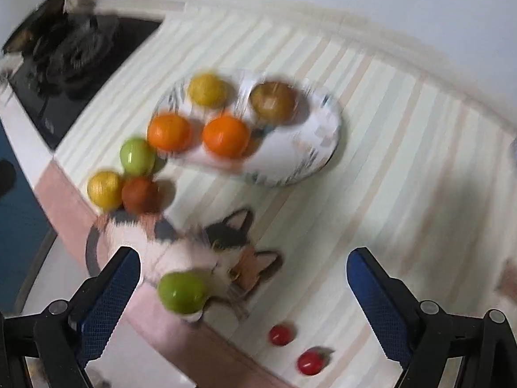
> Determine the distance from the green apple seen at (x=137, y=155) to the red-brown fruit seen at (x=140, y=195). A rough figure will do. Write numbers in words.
sixty-two millimetres
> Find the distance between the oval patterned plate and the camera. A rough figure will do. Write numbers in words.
three hundred forty-four millimetres
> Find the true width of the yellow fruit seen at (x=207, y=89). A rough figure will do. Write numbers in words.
fifty-six millimetres
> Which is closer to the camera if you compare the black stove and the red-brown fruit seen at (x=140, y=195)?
the red-brown fruit
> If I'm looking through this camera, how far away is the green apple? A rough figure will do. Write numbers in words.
three hundred sixty-one millimetres
